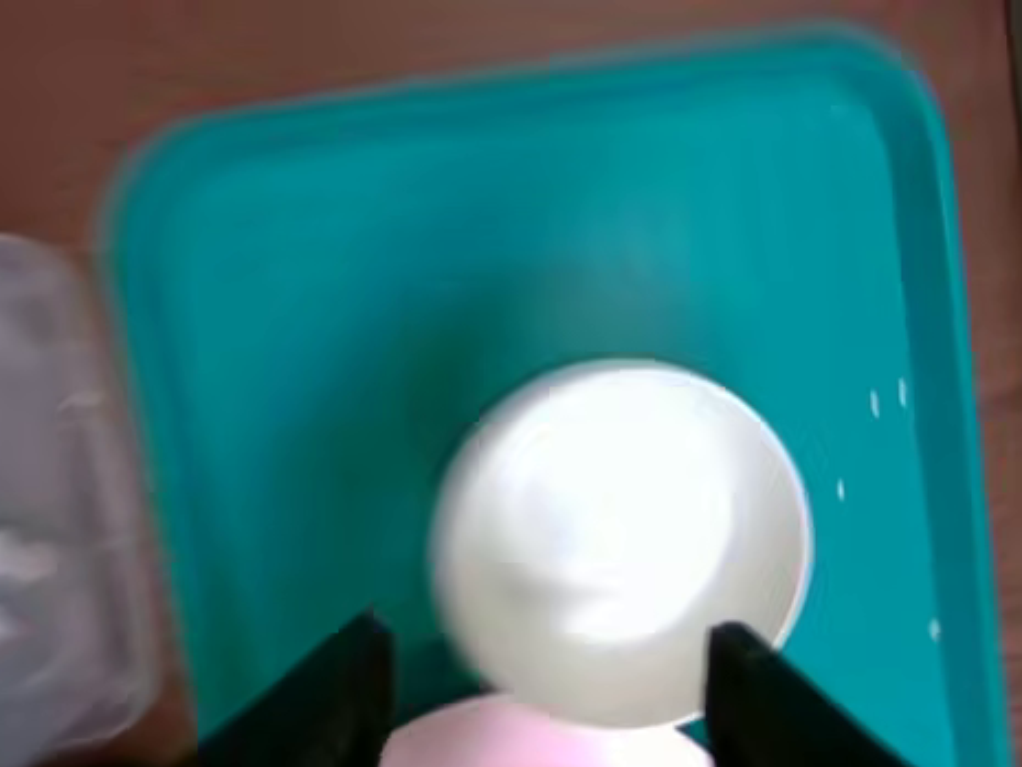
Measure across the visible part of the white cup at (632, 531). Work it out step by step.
Real size ≈ 12.5 cm
Edges: (471, 664), (763, 424)
Size in pixels = sqrt((763 - 471)^2 + (664 - 424)^2) = 378 px
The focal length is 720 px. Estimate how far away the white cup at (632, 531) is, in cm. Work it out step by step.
Distance = focal length * real size / size in pixels = 720 * 12.5 / 378 = 23.8 cm
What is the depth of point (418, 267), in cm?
26.9
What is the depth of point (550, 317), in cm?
27.2
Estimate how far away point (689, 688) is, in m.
0.24
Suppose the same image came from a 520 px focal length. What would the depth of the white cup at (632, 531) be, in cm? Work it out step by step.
Distance = focal length * real size / size in pixels = 520 * 12.5 / 378 = 17.2 cm
